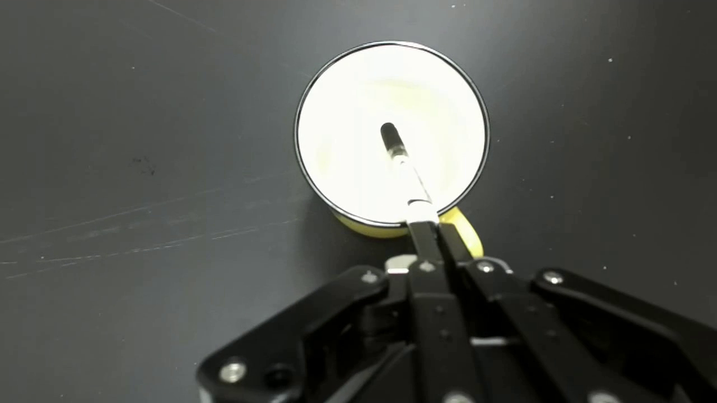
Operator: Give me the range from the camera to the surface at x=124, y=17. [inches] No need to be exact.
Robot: It's roughly 12in from the lens.
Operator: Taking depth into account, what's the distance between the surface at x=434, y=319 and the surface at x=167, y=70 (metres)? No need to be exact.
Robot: That's roughly 0.28m.
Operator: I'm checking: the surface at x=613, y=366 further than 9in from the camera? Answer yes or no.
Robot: No.
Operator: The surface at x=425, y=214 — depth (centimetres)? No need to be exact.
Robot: Around 16cm.
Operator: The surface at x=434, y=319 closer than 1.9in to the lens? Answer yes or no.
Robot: No.
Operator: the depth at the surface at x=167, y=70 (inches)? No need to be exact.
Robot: 12in, roughly.
